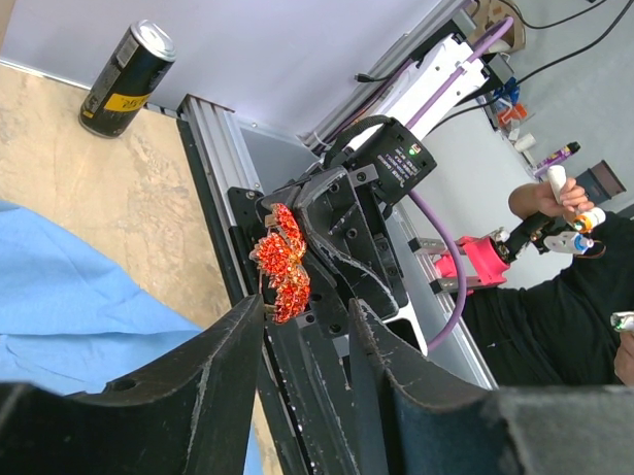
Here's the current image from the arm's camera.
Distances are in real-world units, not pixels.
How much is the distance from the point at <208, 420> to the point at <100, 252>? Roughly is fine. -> Approx. 39 centimeters.
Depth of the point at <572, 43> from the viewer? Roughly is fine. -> Approx. 238 centimeters.
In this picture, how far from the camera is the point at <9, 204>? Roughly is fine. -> Approx. 35 centimeters.
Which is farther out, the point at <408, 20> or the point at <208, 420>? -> The point at <408, 20>.
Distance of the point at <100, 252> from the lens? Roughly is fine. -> Approx. 41 centimeters.
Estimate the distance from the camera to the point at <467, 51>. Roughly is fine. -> Approx. 41 centimeters.
